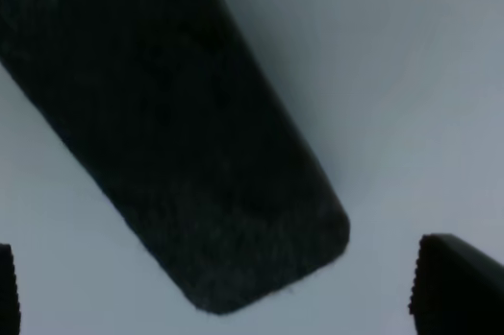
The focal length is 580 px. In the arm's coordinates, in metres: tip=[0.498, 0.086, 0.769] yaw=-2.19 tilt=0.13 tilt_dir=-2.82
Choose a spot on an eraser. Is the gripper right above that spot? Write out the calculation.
Eraser: at (159, 93)
Spot straight below the gripper: (203, 184)
Offset right in the picture ~ -0.010 m
Offset up in the picture ~ 0.025 m
Picture right, in the arm's axes = (cos(yaw), sin(yaw)) = (cos(-2.19), sin(-2.19)) = (-0.580, -0.814)
Picture up, in the arm's axes = (-sin(yaw), cos(yaw)) = (0.814, -0.580)
Move = offset right * picture right + offset up * picture up = -0.010 * (-0.580, -0.814) + 0.025 * (0.814, -0.580) = (0.026, -0.006) m
New position = tip + move = (0.498, 0.086) + (0.026, -0.006) = (0.524, 0.080) m
Length of the move = sqrt(0.026**2 + (-0.006)**2) = 0.027 m
Lined up (within 0.02 m)? 0.027 >= 0.02, so no
